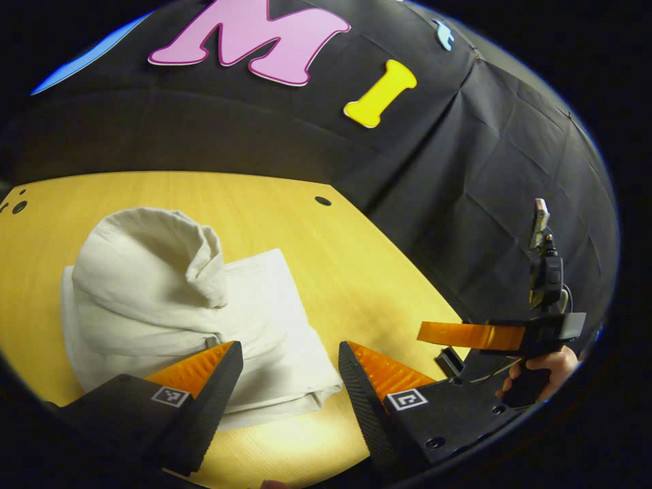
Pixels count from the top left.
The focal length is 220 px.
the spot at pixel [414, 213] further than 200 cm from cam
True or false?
false
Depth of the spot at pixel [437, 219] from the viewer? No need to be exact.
~82 cm
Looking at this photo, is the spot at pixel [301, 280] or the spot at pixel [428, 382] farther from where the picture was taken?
the spot at pixel [301, 280]
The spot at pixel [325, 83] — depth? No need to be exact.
~37 cm
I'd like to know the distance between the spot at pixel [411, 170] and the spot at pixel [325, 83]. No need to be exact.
~54 cm
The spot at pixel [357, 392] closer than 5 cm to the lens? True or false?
false
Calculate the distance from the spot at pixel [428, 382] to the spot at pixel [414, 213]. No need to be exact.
~86 cm
